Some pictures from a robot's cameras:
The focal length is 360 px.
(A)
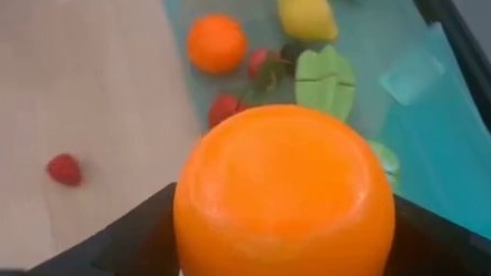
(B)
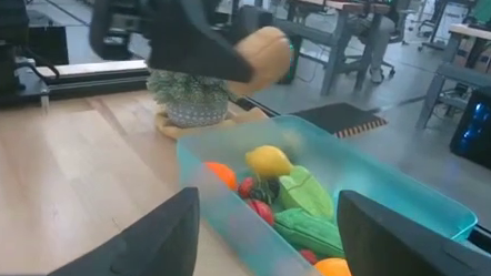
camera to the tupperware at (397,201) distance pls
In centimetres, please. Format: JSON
{"answer_cm": 40.1}
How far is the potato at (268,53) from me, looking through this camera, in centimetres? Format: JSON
{"answer_cm": 26.5}
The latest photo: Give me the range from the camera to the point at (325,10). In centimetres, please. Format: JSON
{"answer_cm": 400.2}
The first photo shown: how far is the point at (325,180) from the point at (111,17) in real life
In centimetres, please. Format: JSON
{"answer_cm": 33.4}
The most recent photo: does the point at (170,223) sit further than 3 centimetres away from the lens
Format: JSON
{"answer": true}
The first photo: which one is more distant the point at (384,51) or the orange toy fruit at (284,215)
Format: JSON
{"answer": "point at (384,51)"}
